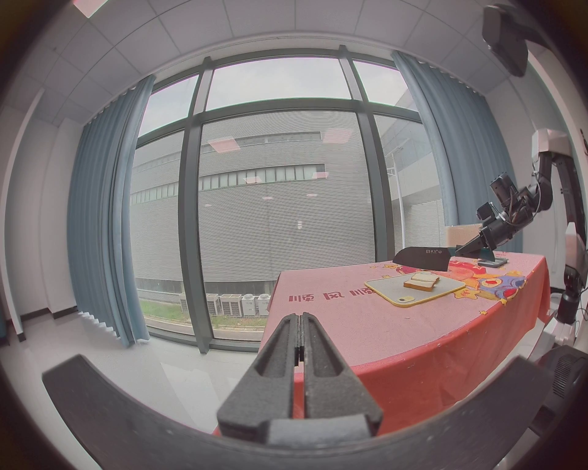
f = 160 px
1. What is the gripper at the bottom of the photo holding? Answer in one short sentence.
The gripper isn't holding anything.
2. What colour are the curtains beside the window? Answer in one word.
Blue
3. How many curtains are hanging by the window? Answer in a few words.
Two curtains
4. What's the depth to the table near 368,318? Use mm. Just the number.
272
